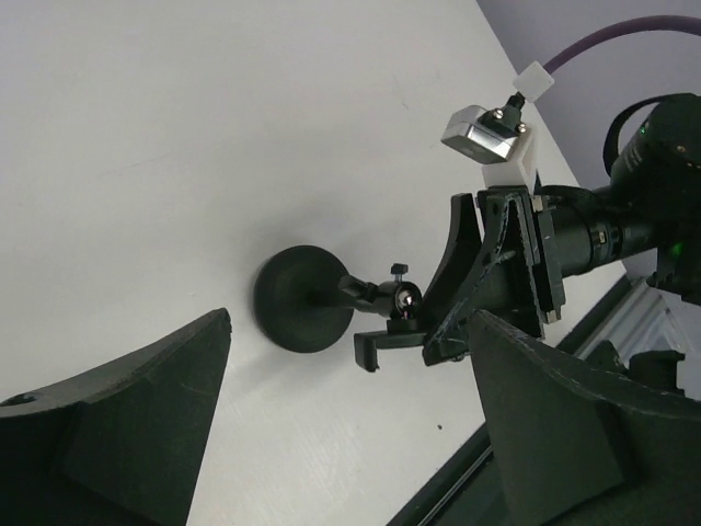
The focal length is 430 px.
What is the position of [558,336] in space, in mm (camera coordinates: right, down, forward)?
(309, 101, 645)

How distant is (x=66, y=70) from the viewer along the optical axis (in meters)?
0.412

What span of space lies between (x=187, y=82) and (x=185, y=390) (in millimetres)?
450

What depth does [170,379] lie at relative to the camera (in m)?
0.101

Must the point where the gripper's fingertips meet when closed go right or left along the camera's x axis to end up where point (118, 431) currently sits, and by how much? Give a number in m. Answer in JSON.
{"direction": "left", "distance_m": 0.042}

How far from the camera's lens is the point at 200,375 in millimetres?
121

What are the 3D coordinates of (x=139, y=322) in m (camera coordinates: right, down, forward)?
(-0.194, 0.048, 0.388)

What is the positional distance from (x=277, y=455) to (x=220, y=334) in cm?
31.9

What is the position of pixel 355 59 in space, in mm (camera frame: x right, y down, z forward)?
(3, -291, 592)

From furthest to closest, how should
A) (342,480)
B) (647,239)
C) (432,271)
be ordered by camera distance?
(432,271) → (342,480) → (647,239)

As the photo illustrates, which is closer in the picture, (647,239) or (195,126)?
(647,239)

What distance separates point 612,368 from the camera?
0.672 m

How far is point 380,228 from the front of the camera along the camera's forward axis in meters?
0.540

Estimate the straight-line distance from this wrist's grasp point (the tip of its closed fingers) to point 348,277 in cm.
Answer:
18.5

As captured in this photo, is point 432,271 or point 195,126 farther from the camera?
point 432,271

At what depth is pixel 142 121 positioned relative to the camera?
1.426 feet

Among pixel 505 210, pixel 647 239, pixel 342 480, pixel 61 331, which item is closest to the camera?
pixel 505 210

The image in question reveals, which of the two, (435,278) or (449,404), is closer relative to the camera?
(435,278)

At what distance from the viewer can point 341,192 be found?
526 millimetres

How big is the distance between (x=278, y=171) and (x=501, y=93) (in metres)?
0.453

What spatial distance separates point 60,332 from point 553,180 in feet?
2.414

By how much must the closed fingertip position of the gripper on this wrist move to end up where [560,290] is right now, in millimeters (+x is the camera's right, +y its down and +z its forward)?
(141, -3, 138)

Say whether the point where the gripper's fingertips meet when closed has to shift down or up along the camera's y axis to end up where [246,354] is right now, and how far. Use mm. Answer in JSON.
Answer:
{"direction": "down", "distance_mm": 66}

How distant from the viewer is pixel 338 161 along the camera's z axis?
1.758 feet

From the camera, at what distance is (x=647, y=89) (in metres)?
0.669

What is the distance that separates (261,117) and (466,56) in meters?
0.404

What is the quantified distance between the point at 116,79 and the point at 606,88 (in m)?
0.726
